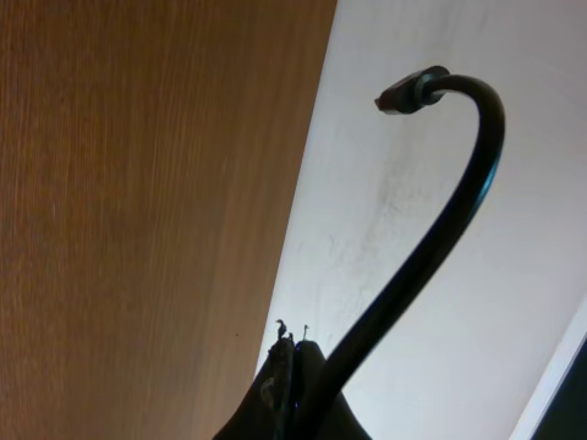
Q1. What depth does the camera see point (x=514, y=196) at? Roughly is fine.
A1. about 16 inches

Q2. What depth does the camera see point (x=283, y=45) at? Roughly is fine.
A2. about 17 inches

Q3. What depth does the camera see point (x=76, y=218) at? Roughly is fine.
A3. about 11 inches

Q4. What depth does the camera see point (x=179, y=42) at? Roughly is fine.
A4. about 12 inches

Q5. What depth does the camera see point (x=240, y=320) at? Roughly is fine.
A5. about 22 inches

Q6. What depth does the camera see point (x=308, y=117) at? Roughly is fine.
A6. about 21 inches

Q7. Where along the depth axis is point (x=225, y=75), counting from the camera? Roughly is fine.
A7. about 15 inches

